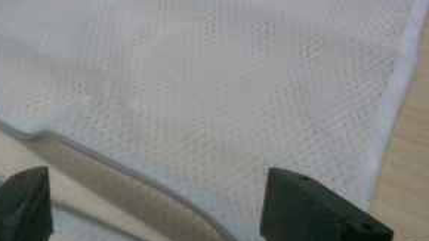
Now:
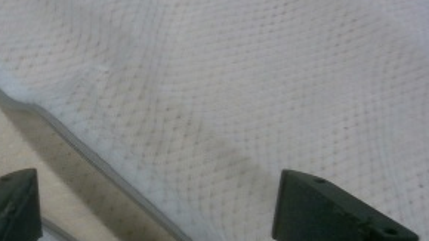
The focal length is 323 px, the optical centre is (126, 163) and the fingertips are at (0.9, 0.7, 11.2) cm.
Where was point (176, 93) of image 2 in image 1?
[144, 104]
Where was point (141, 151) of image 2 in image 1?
[125, 146]
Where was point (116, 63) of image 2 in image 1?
[95, 92]
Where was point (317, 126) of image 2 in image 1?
[256, 102]
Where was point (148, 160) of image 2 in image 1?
[132, 151]
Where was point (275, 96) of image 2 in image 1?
[220, 89]
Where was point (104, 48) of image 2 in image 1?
[85, 85]
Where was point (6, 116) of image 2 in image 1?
[25, 146]
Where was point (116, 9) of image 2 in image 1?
[87, 57]
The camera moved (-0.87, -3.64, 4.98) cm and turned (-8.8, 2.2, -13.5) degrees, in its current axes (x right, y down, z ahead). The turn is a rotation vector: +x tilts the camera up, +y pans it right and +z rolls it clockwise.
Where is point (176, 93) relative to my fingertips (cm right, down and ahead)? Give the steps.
Match in image 1: (144, 104)
Lens distortion: small
Without the rotation = (144, 104) rotated by (8.8, -2.2, 13.5) degrees = (152, 56)
Shift in y = 56 - 93 = -37 px
Pixels from centre = 56 - 163 = -107 px
Depth = (focal length * move down - pixels from centre * move ahead) / shift = (323 * (-3.64) - (-107) * 4.98) / (-37) = (-1175.72 - (-532.86)) / (-37) = -642.86 / (-37) = 17.4 cm
Right of the camera = (x - centre x) * depth / focal length = (176 - 126) * 17.4 / 323 = 2.7 cm
Down from the camera = (y - centre y) * depth / focal length = (93 - 163) * 17.4 / 323 = -3.8 cm
From the fingertips = (right, down, depth) - fingertips = (2.7, -3.8, 17.4) - (0.9, 0.7, 11.2) = (1.8, -4.5, 6.2) cm
Between the fingers? no
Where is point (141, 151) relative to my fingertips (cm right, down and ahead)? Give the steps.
Match in image 1: (125, 146)
Lens distortion: small
Without the rotation = (125, 146) rotated by (8.8, -2.2, 13.5) degrees = (123, 95)
Shift in y = 95 - 151 = -56 px
Pixels from centre = 95 - 163 = -68 px
Depth = (focal length * move down - pixels from centre * move ahead) / shift = (323 * (-3.64) - (-68) * 4.98) / (-56) = (-1175.72 - (-338.64)) / (-56) = -837.08 / (-56) = 14.9 cm
Right of the camera = (x - centre x) * depth / focal length = (141 - 126) * 14.9 / 323 = 0.7 cm
Down from the camera = (y - centre y) * depth / focal length = (151 - 163) * 14.9 / 323 = -0.6 cm
From the fingertips = (right, down, depth) - fingertips = (0.7, -0.6, 14.9) - (0.9, 0.7, 11.2) = (-0.2, -1.3, 3.7) cm
Between the fingers? no
